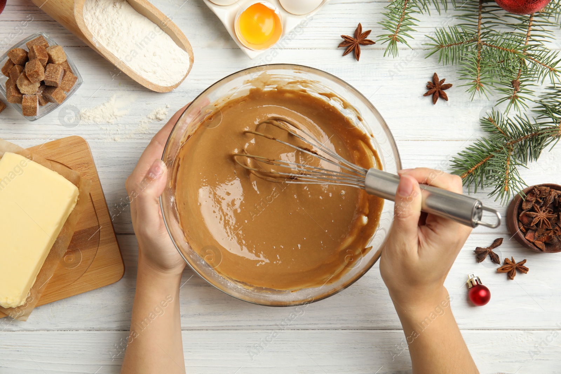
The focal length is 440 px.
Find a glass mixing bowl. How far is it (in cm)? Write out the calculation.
Position in the image: (214, 119)
Endpoints: (242, 299), (306, 67)
Apparent size = sqrt((306 - 242)^2 + (299 - 67)^2) = 241 px
Physical size ≈ 23.8 cm
Distance from the camera = focal length * physical size / apparent size = 440 * 23.8 / 241 = 43.5 cm
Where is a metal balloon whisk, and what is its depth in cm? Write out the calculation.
Position in the image: (357, 177)
Endpoints: (244, 132), (500, 219)
Apparent size = sqrt((500 - 244)^2 + (219 - 132)^2) = 270 px
Physical size ≈ 24.7 cm
Distance from the camera = focal length * physical size / apparent size = 440 * 24.7 / 270 = 40.3 cm
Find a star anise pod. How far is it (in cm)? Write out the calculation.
Position in the image: (356, 41)
Endpoints: (343, 54), (371, 29)
Apparent size = sqrt((371 - 343)^2 + (54 - 29)^2) = 38 px
Physical size ≈ 4.0 cm
Distance from the camera = focal length * physical size / apparent size = 440 * 4.0 / 38 = 46.3 cm
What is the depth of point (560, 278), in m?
0.488
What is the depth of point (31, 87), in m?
0.456
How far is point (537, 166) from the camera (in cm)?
48.6
